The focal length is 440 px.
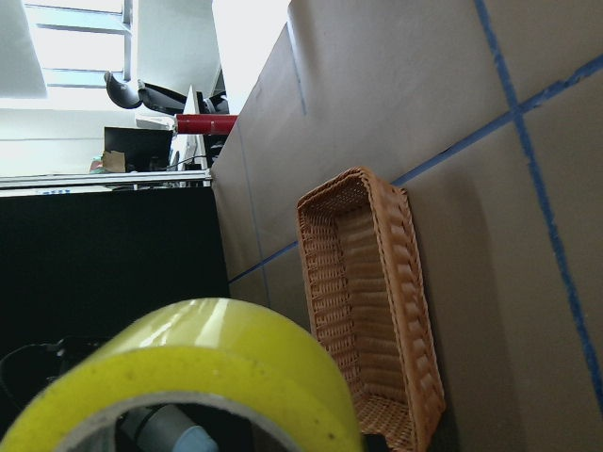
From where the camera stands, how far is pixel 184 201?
1474mm

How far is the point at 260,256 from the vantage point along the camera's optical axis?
1.114m

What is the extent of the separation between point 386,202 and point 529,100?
0.586 ft

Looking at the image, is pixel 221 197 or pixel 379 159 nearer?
pixel 379 159

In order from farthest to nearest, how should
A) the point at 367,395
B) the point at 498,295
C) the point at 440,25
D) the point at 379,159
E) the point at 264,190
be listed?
the point at 264,190 > the point at 367,395 > the point at 379,159 > the point at 440,25 > the point at 498,295

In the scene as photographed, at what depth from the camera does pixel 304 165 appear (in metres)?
0.820

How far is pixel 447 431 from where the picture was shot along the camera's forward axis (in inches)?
20.26

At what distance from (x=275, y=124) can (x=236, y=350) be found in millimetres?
869

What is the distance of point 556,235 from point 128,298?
4.122 feet

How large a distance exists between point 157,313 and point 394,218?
1.328 ft

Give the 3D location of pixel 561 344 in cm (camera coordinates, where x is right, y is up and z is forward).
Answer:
(21.9, -10.2, 36.9)

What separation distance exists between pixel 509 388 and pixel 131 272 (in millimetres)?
1197

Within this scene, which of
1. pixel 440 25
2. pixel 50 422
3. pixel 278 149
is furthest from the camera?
pixel 278 149

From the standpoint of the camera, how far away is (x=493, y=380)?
44.2cm

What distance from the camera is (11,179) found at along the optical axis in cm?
128.7

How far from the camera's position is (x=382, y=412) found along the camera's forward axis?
23.08 inches

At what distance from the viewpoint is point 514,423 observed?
422mm

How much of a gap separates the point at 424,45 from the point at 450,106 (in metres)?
0.084

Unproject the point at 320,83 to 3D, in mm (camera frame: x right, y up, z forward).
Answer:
(30, 236, 729)

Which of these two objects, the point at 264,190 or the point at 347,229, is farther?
the point at 264,190

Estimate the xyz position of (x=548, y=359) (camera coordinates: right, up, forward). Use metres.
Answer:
(0.216, -0.118, 0.382)

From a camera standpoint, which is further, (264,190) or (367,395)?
(264,190)

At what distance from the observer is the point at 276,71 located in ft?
2.969
